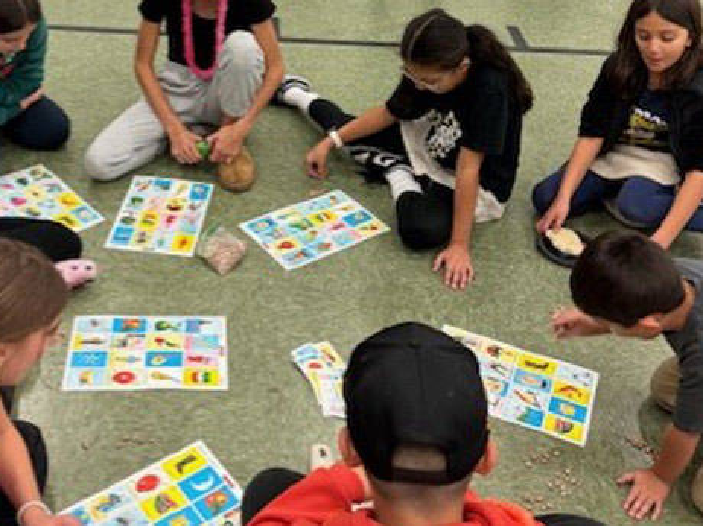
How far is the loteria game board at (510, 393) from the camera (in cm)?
200.8
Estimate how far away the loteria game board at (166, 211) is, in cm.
247.9
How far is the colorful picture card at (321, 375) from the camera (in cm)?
202.5
